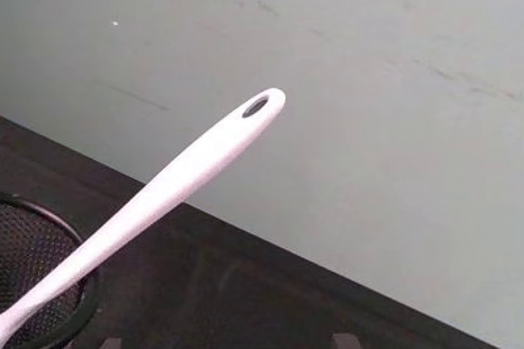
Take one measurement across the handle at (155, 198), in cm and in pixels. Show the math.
Physical span: about 12.5 cm
Endpoints: (8, 322), (282, 93)
Apparent span = sqrt((282 - 8)^2 + (322 - 93)^2) = 357 px
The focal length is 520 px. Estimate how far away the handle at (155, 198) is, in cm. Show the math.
Depth = focal length * physical span / apparent span = 520 * 12.5 / 357 = 18.2 cm
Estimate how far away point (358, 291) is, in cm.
40.1
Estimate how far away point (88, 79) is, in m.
0.771
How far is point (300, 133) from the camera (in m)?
0.701
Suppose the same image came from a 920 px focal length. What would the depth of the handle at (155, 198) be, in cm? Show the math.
Depth = focal length * physical span / apparent span = 920 * 12.5 / 357 = 32.2 cm
